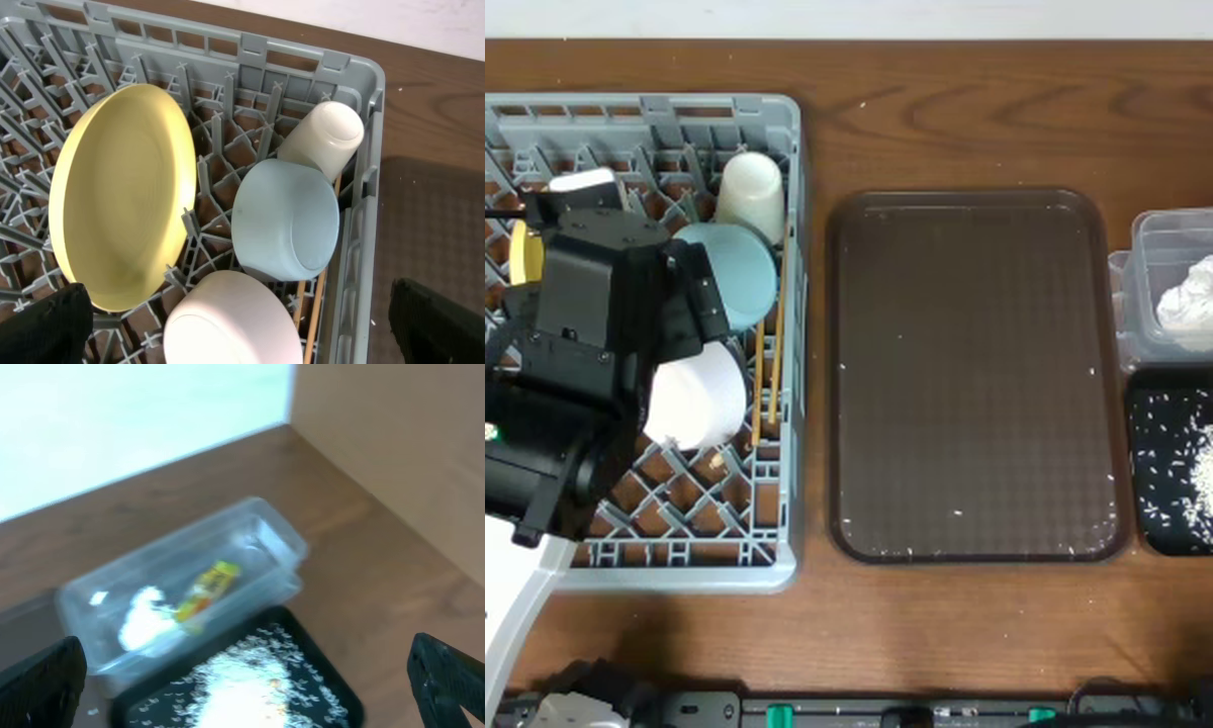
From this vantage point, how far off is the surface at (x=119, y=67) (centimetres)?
approx. 44.5 cm
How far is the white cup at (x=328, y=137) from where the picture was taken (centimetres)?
approx. 32.0 cm
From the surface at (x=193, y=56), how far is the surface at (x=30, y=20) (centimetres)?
approx. 22.2 cm
